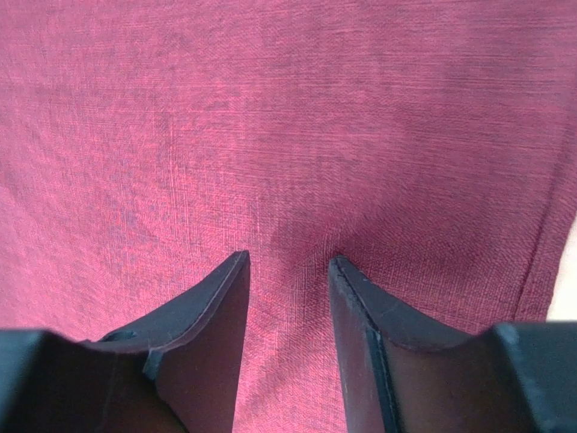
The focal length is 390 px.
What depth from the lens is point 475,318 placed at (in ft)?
0.45

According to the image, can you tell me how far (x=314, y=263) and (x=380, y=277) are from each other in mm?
27

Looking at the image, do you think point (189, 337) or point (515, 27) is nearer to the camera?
point (189, 337)

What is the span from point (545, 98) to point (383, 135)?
4.8 cm

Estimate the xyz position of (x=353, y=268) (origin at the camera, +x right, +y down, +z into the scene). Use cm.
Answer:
(2.1, 1.6, 12.3)

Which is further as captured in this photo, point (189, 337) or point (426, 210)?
point (426, 210)

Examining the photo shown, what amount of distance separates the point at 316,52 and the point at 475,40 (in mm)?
51

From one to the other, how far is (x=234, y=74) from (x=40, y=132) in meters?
0.13

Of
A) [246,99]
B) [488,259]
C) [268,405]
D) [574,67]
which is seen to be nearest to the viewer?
[574,67]

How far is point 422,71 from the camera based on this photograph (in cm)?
12.4

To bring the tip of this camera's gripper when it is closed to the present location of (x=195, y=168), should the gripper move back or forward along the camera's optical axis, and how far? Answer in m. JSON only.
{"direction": "forward", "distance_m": 0.024}

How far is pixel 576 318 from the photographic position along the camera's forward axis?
12.4 cm

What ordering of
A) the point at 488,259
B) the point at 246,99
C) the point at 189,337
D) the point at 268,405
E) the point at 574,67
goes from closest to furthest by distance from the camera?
the point at 189,337 → the point at 574,67 → the point at 488,259 → the point at 246,99 → the point at 268,405

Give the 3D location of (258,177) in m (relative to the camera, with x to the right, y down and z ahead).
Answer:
(-0.012, -0.016, 0.160)

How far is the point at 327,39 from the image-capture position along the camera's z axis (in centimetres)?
13.4

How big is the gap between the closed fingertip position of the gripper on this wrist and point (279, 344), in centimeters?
5.1

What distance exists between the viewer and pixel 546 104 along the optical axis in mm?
112

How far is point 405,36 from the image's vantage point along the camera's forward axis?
12.3 cm

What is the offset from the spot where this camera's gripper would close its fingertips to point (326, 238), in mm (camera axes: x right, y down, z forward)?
(14, -8, 4)

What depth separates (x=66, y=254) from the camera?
23.2cm

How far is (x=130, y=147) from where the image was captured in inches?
7.35

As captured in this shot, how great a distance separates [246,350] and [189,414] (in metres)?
0.12

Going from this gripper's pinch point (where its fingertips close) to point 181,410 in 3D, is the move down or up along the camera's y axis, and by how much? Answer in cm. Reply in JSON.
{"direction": "down", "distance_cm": 1.7}

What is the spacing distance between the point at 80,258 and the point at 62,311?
0.162ft

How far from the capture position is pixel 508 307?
131 millimetres

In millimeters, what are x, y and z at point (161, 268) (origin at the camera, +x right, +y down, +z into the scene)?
(-65, 27, 199)

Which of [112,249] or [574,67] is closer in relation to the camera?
[574,67]
